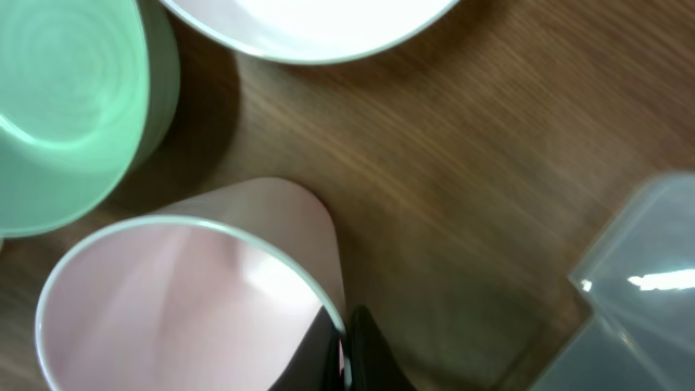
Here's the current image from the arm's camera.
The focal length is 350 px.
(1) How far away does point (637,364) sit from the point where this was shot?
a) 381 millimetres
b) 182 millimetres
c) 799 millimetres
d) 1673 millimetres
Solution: b) 182 millimetres
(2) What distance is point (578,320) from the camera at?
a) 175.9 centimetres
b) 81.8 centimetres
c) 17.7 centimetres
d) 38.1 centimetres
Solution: c) 17.7 centimetres
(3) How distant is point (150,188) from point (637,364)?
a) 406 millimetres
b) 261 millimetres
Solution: b) 261 millimetres
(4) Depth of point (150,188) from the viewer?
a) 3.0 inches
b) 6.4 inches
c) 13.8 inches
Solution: b) 6.4 inches
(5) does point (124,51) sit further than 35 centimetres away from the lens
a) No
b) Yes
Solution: a) No
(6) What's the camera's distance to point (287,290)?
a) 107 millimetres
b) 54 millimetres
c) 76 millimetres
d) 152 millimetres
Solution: d) 152 millimetres
